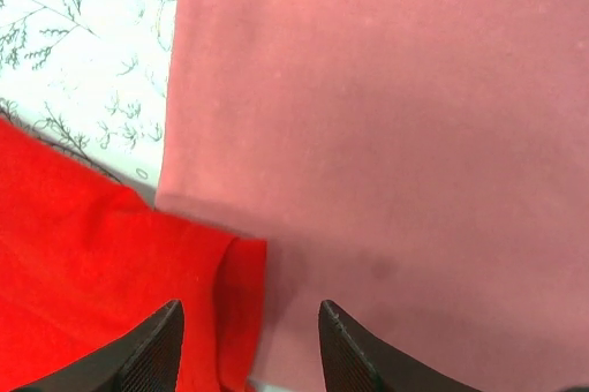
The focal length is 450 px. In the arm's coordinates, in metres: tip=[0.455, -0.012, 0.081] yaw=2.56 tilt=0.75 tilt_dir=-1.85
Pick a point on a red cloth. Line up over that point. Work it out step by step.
Red cloth: pixel (27, 261)
Where the gripper would land: (275, 284)
Error right in the picture: about -0.137 m
Error up in the picture: about -0.001 m
Picture right, in the arm's axes = (cos(yaw), sin(yaw)) = (cos(2.56), sin(2.56)) = (-0.836, 0.549)
Picture up, in the arm's axes = (-sin(yaw), cos(yaw)) = (-0.549, -0.836)
Move = error right * picture right + error up * picture up = -0.137 * (-0.836, 0.549) + (-0.001) * (-0.549, -0.836) = (0.115, -0.074) m
New position = tip + move = (0.455, -0.012) + (0.115, -0.074) = (0.570, -0.086) m
Length of the move = sqrt(0.115^2 + (-0.074)^2) = 0.137 m
Lined up to begin with (within 0.02 m)? 0.137 >= 0.02, so no
